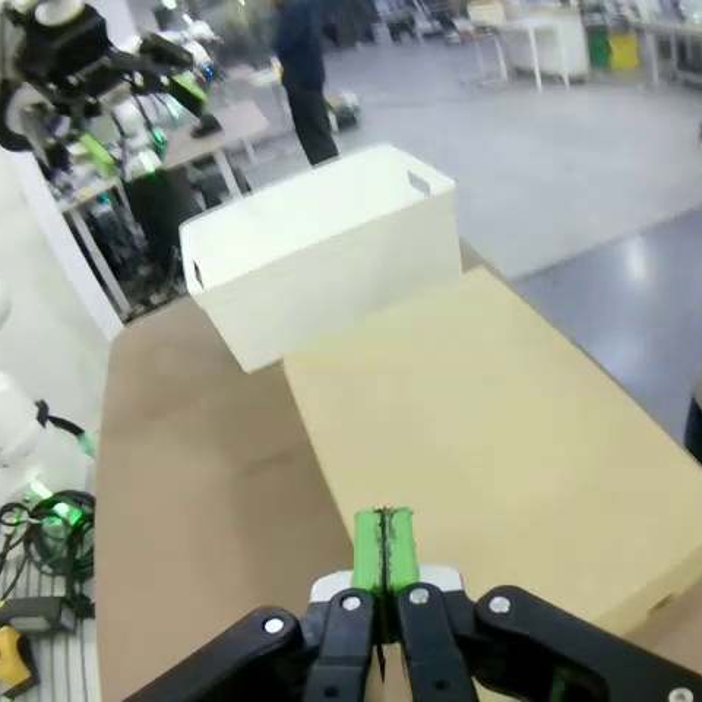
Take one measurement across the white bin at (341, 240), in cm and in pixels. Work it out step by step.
Physical size ≈ 33.6 cm
Opposite edges: (201, 305), (454, 187)
Size in the image = sqrt((454 - 201)^2 + (305 - 187)^2) = 279 px
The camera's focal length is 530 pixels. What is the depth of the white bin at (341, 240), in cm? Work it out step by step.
Distance = focal length * physical size / size in the image = 530 * 33.6 / 279 = 63.8 cm
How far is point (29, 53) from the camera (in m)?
0.308
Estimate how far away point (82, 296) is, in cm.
160.0
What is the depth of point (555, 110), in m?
4.065
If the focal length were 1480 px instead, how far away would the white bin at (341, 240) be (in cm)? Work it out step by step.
Distance = focal length * physical size / size in the image = 1480 * 33.6 / 279 = 178.2 cm
